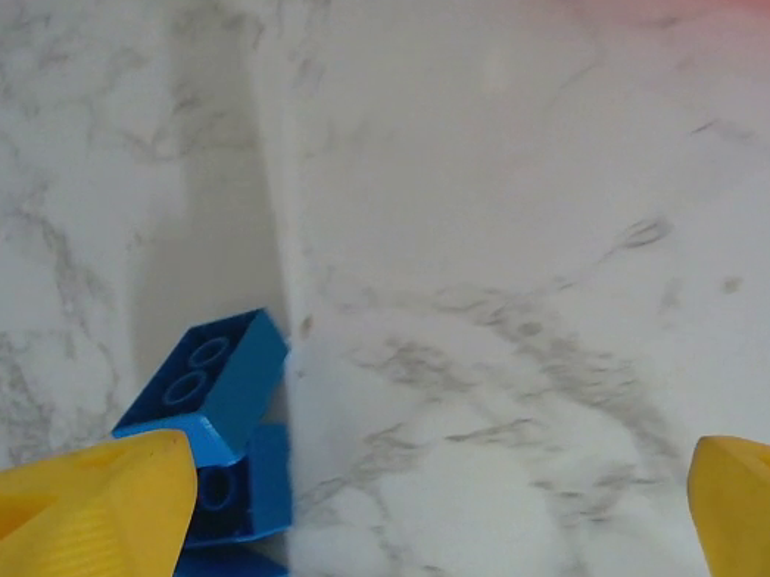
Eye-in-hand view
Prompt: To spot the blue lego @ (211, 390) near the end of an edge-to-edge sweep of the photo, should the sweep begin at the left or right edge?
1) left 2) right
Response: 2) right

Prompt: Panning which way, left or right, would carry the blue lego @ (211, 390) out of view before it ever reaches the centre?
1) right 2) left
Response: 1) right

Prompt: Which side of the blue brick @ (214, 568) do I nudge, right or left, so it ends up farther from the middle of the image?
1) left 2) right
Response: 2) right

